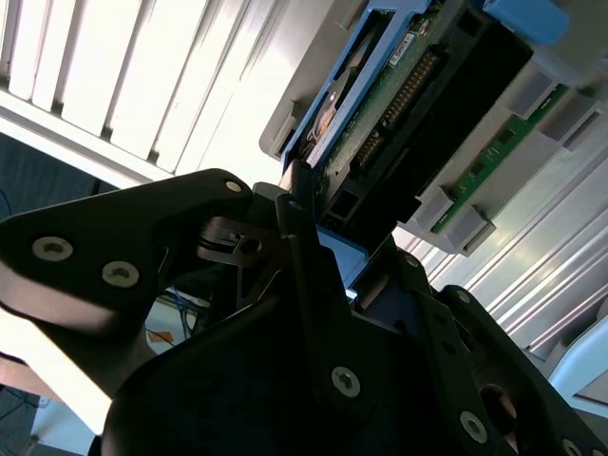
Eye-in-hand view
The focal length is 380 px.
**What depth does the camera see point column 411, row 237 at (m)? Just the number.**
0.344

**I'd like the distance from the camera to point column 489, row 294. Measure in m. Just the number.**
0.377

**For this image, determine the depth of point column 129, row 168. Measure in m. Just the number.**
0.320

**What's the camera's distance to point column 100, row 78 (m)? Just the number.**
0.281

